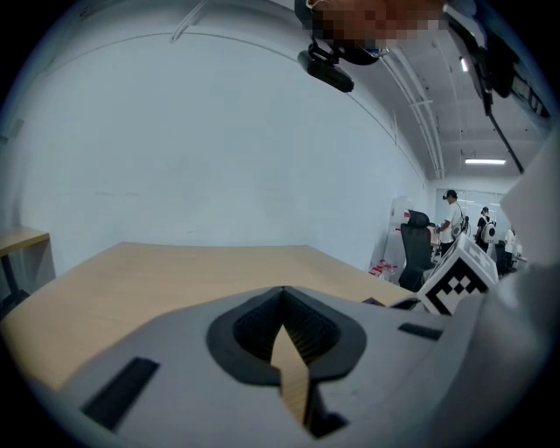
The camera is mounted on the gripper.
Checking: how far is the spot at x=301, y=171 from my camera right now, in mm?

About 702 mm.

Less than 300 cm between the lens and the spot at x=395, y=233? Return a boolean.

True

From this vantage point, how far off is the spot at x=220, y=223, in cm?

About 56 cm.

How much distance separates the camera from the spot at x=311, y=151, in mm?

The camera is 714 mm from the spot at x=311, y=151.

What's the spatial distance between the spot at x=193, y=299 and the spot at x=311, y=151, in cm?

Around 85 cm, point to point.

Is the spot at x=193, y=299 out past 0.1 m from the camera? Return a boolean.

True

